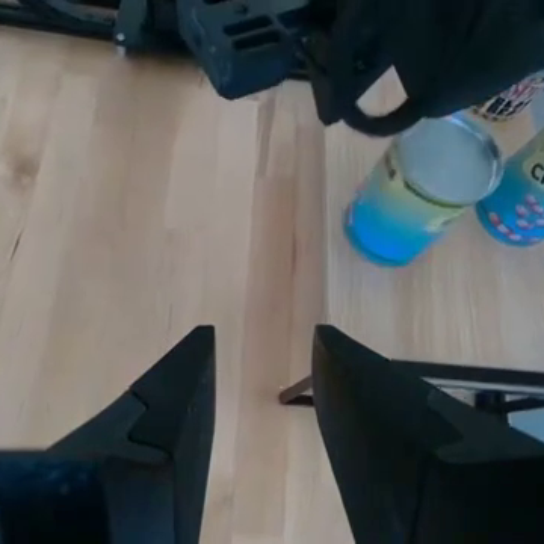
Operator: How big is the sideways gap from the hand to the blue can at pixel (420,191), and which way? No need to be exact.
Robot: right by 4 in
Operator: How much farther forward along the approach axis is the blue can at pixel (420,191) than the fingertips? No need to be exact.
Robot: 7 in
